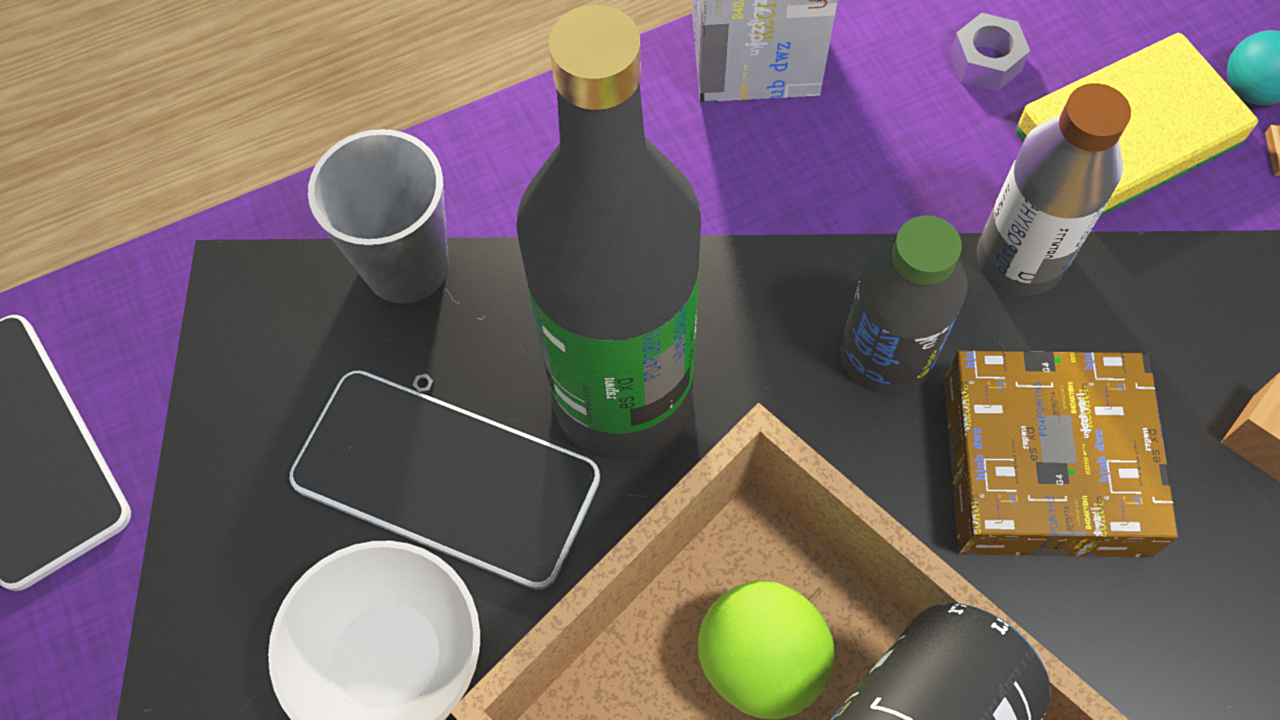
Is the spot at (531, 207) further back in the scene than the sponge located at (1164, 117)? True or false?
false
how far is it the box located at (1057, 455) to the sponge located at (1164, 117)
23.0 centimeters
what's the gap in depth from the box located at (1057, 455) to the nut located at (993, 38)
14.2 centimeters
